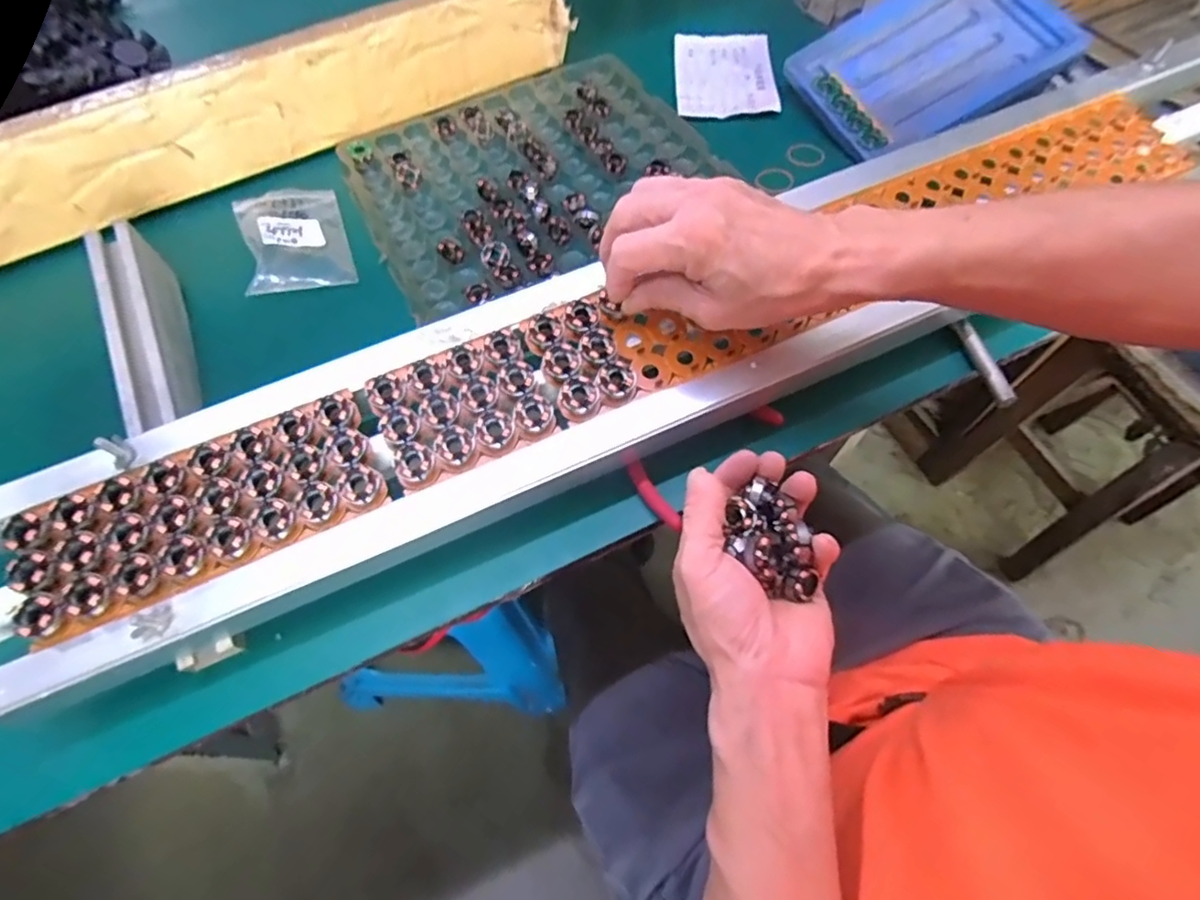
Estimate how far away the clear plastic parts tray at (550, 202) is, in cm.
56.4
